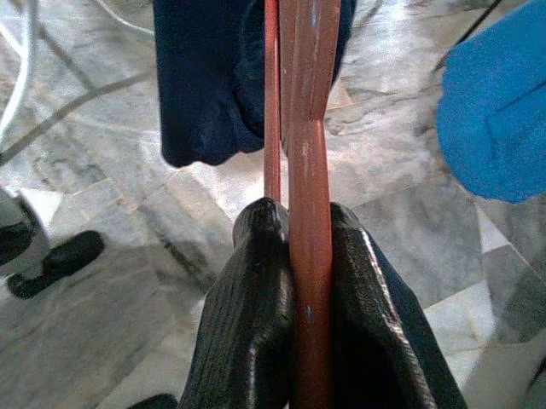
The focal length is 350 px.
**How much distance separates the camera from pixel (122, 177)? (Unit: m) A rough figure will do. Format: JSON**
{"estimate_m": 0.81}

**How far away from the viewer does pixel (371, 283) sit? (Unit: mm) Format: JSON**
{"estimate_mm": 60}

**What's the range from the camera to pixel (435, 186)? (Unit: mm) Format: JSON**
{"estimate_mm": 958}

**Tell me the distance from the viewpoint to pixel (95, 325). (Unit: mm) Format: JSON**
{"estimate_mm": 691}

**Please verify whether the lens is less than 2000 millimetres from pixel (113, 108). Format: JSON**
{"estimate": true}

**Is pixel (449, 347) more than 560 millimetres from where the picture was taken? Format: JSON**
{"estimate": true}

